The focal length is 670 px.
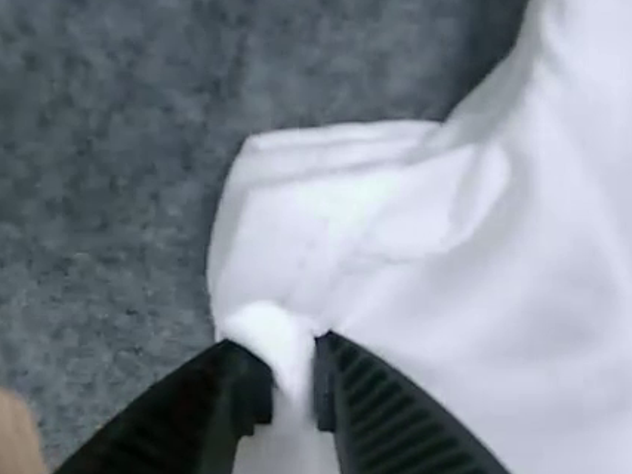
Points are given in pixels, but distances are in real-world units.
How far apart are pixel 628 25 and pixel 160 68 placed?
0.059 metres

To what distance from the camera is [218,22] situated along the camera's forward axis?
0.086m

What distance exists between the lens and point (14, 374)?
0.122 metres

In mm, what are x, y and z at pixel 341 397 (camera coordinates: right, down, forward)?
(4, 26, 106)

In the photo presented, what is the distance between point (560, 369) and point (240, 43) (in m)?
0.072

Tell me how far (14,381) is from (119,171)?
0.051 meters

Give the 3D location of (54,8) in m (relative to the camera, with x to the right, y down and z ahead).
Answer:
(-0.033, -0.029, 0.087)

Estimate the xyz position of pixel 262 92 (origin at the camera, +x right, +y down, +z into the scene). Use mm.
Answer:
(-7, -19, 91)

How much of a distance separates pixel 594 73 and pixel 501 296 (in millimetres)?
35

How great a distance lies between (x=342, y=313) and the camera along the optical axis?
108 mm

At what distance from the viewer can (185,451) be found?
9.6 cm

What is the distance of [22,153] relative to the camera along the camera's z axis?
99 mm

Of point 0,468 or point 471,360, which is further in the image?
point 0,468

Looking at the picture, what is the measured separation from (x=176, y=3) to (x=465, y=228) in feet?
0.165

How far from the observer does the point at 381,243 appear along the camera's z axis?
3.97 inches

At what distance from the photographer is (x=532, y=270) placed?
10.1cm

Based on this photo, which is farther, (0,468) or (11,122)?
(0,468)

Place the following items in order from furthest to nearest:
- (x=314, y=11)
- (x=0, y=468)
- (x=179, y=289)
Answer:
(x=0, y=468)
(x=179, y=289)
(x=314, y=11)

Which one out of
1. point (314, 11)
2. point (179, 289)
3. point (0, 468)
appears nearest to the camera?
point (314, 11)

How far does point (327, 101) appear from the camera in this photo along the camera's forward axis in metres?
0.092

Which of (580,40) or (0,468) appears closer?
(580,40)

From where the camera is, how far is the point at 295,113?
0.093m
